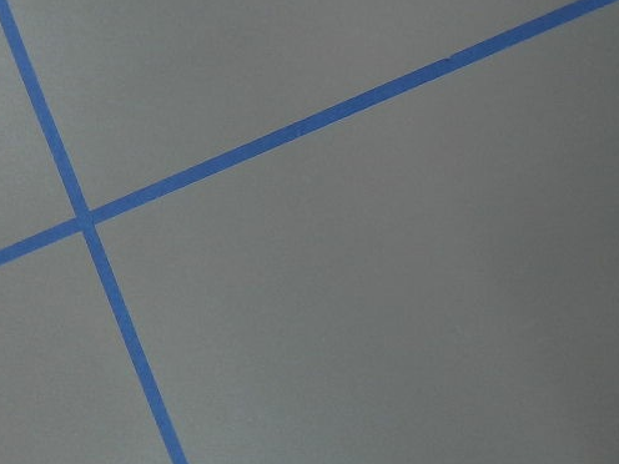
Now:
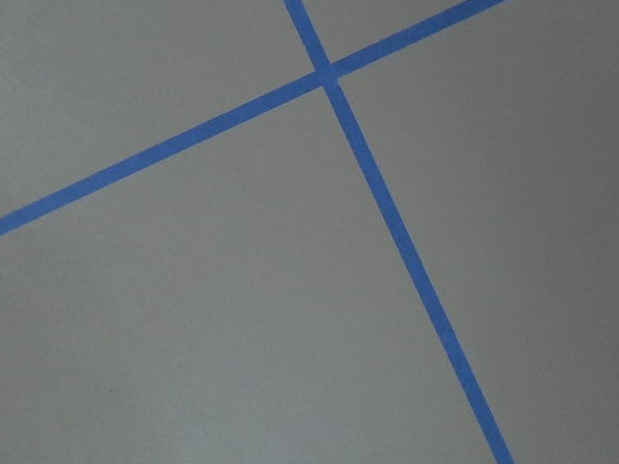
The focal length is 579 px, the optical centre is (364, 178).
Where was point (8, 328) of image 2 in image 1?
out of view
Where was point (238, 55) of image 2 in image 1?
[12, 200]
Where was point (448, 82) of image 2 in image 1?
[193, 233]
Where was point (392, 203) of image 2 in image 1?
[140, 341]
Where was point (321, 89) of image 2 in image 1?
[80, 233]
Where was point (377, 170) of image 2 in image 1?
[127, 309]
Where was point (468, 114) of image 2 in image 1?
[210, 262]
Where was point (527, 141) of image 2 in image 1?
[263, 291]
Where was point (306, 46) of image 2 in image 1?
[69, 194]
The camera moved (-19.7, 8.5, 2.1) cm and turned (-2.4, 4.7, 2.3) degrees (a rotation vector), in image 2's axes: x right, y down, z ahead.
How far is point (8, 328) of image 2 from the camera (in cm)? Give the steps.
Match in image 1: out of view, so can't triangulate
Depth ≈ 36.6 cm
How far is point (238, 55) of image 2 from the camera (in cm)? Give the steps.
Match in image 1: (12, 200)
Lens distortion: small
With the camera's turn undone = (12, 200) rotated by (2.4, -4.7, -2.3) degrees = (-55, 192)
Shift in x = -55 - 238 = -293 px
Pixels from centre = -55 - 364 = -419 px
Depth = (focal length × move right - pixels from centre × move ahead) / shift = (579 × (-19.7) - (-419) × 2.1) / (-293) = (-11406.3 - (-879.9)) / (-293) = -10526.4 / (-293) = 35.9 cm
